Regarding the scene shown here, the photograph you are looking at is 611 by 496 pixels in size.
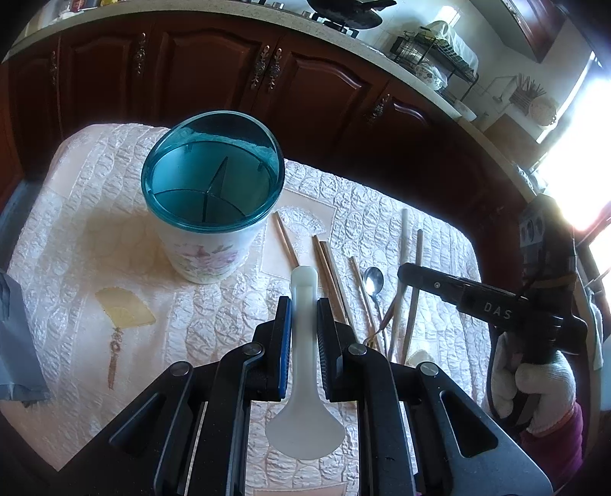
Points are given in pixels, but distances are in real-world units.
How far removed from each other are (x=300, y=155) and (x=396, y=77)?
1.555 ft

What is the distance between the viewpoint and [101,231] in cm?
20.3

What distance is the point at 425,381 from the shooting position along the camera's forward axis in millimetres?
59

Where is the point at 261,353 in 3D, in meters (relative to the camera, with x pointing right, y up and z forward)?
(-0.014, -0.037, 0.078)

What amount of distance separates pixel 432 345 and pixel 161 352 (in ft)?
1.201

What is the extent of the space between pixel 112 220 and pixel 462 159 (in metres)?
1.064

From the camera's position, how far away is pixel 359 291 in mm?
315

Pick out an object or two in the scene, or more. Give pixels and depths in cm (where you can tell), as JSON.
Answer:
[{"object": "holder", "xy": [212, 195]}, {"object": "white spoon", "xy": [304, 366], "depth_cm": 9.2}]

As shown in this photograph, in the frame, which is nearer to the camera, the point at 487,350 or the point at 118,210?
the point at 118,210

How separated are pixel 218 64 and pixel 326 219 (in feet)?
1.975

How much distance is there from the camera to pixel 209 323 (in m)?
0.215

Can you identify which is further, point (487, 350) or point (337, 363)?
point (487, 350)

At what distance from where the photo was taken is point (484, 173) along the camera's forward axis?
64.1cm

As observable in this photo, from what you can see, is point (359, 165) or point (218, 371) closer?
point (218, 371)

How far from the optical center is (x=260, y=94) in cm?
62.4

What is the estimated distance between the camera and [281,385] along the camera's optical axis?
0.222ft

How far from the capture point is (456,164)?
2.502 ft

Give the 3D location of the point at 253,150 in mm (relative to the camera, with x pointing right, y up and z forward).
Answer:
(-46, 93, 204)
